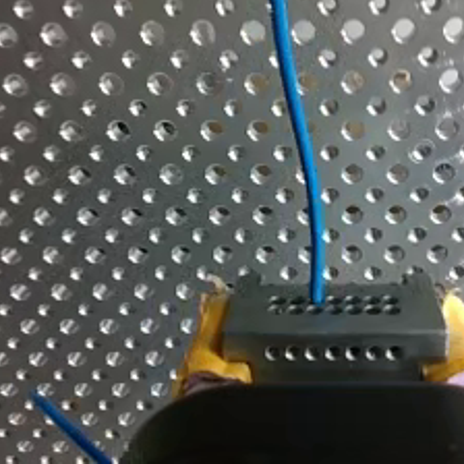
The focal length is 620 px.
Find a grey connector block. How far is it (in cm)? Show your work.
Position in the image: (365, 336)
Edges: (224, 328), (444, 328)
Size in the image = 444 - 224 = 220 px
True size ~ 4.1 cm
Distance from the camera = focal length * true size / size in the image = 620 * 4.1 / 220 = 11.6 cm
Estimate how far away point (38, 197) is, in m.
0.282
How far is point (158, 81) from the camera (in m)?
0.260
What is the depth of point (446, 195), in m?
0.279
